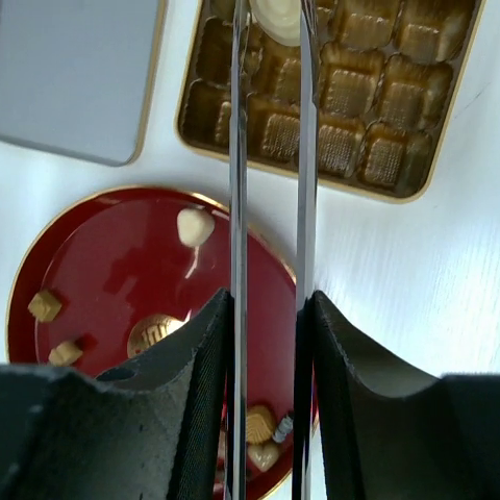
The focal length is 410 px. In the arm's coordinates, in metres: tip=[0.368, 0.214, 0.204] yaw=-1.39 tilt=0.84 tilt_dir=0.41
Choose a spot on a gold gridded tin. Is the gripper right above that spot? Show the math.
Gold gridded tin: at (394, 54)
Where the gripper would land: (330, 258)
Gap right in the image ≈ 0.046 m
Gap up in the image ≈ 0.150 m
Image right, in the arm's axes = (cos(yaw), sin(yaw)) = (cos(-1.39), sin(-1.39)) = (0.180, -0.984)
Image up, in the arm's axes = (-sin(yaw), cos(yaw)) = (0.984, 0.180)
Move = gap right * image right + gap up * image up = 0.046 * (0.180, -0.984) + 0.150 * (0.984, 0.180) = (0.156, -0.018) m
Goal = tip + move = (0.368, 0.214) + (0.156, -0.018) = (0.524, 0.196) m
Distance to move = sqrt(0.156^2 + (-0.018)^2) = 0.157 m
Lined up (within 0.02 m)? 0.157 >= 0.02, so no
